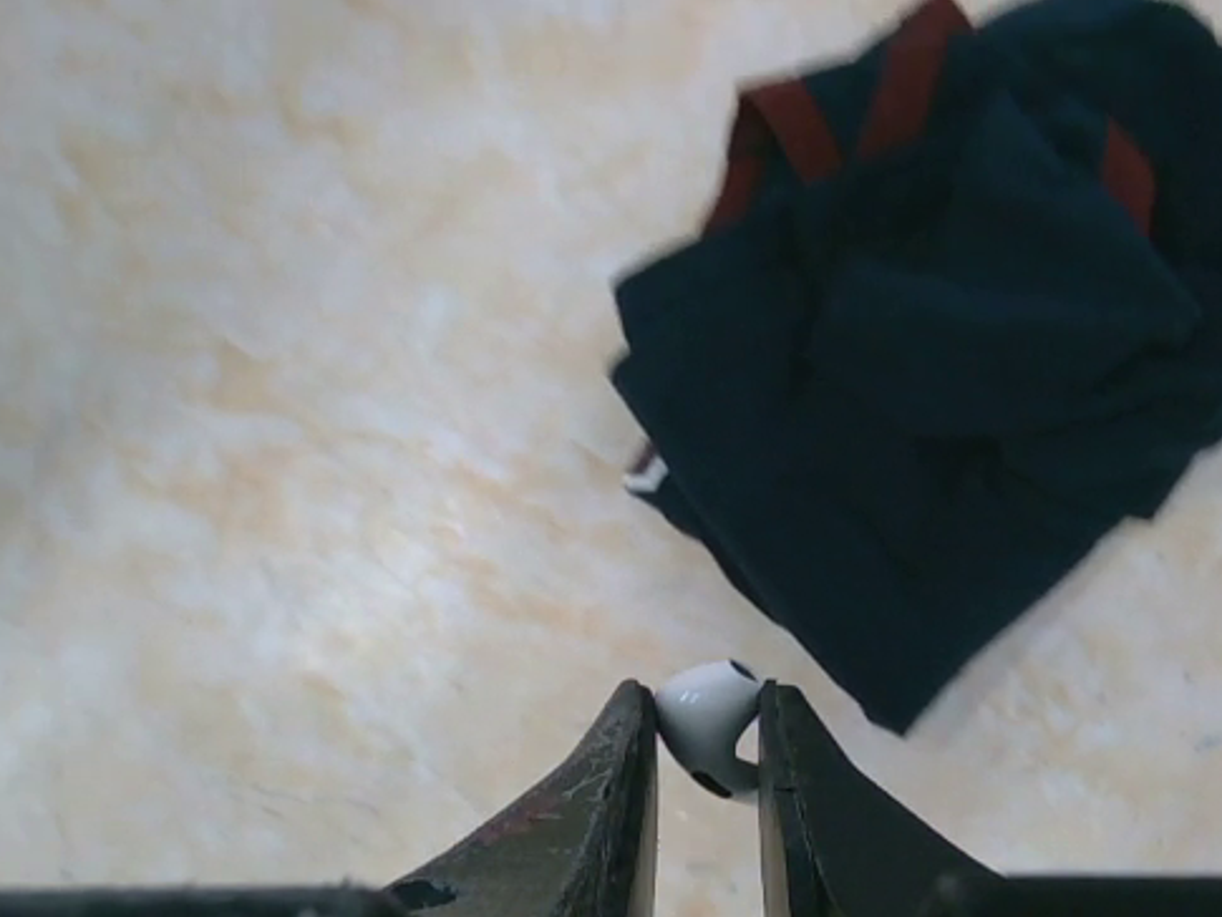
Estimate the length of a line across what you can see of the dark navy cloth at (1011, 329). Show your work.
Physical span ≈ 19.7 cm
Edge pixels: (764, 87), (1172, 487)
Apparent span = sqrt((1172 - 764)^2 + (487 - 87)^2) = 571 px
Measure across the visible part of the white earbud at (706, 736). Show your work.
Physical span ≈ 1.9 cm
Edge pixels: (705, 786), (708, 663)
Apparent span = sqrt((708 - 705)^2 + (786 - 663)^2) = 123 px
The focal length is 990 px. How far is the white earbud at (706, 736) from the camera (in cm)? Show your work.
Depth = focal length * physical span / apparent span = 990 * 1.9 / 123 = 15.3 cm
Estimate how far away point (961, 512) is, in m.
0.315
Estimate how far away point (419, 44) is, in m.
0.399
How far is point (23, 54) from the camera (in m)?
0.418
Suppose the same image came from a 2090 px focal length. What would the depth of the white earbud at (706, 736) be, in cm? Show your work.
Depth = focal length * physical span / apparent span = 2090 * 1.9 / 123 = 32.3 cm
